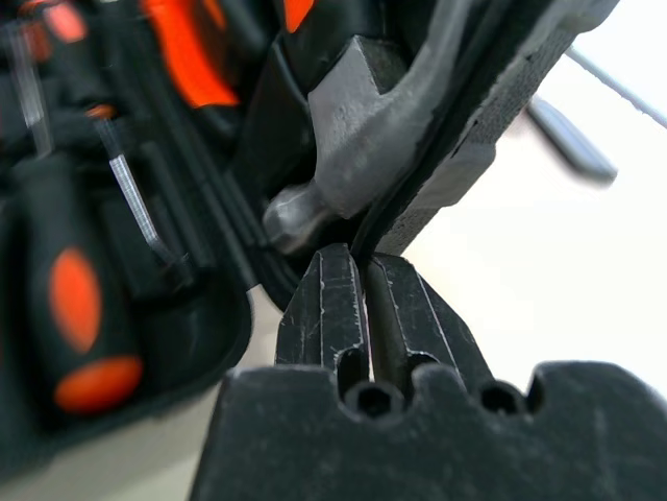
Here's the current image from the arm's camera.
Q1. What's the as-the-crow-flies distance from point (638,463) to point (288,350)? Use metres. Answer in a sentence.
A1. It comes to 0.048 metres.

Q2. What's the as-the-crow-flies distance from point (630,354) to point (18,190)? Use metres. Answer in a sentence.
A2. It comes to 0.339 metres.

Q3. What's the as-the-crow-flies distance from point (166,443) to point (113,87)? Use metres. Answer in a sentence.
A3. It comes to 0.158 metres.

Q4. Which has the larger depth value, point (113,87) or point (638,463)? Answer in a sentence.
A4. It would be point (113,87).

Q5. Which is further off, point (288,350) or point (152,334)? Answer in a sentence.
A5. Point (152,334) is deeper.

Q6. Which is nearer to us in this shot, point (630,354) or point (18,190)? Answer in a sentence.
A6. Point (18,190) is closer.

